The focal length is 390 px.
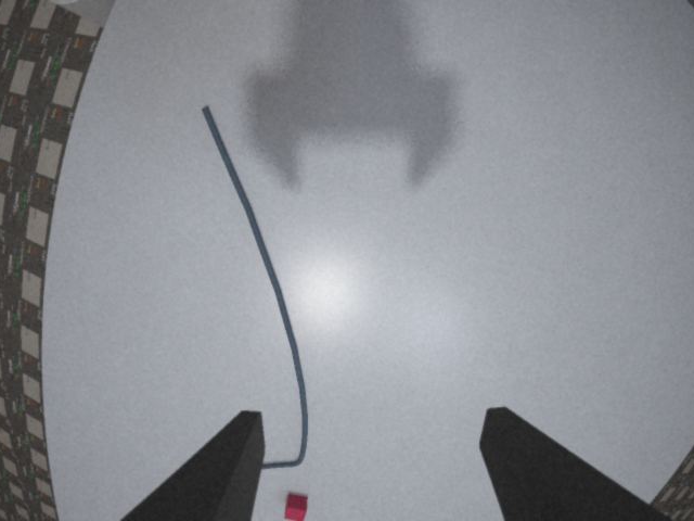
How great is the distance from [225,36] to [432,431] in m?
0.366

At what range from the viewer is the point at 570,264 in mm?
290

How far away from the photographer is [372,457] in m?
0.328

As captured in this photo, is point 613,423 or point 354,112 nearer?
point 354,112

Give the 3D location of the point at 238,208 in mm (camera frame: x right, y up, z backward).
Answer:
(-78, 37, -268)

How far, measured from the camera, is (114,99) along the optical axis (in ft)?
0.790

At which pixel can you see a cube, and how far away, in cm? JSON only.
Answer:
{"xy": [296, 507], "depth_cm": 32.2}

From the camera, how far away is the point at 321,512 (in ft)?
1.138

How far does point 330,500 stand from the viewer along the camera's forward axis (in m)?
0.342

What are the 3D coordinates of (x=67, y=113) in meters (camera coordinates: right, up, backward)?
(-0.917, 0.488, -0.981)

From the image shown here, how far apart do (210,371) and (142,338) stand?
0.214 feet

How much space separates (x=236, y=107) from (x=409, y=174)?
13.0cm

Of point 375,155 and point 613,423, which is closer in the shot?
point 375,155

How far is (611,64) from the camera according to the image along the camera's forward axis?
24.9 cm

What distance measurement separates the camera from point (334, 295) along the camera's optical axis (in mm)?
287

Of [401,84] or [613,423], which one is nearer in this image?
[401,84]

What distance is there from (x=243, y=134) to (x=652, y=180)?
355 mm

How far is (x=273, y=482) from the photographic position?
333 millimetres
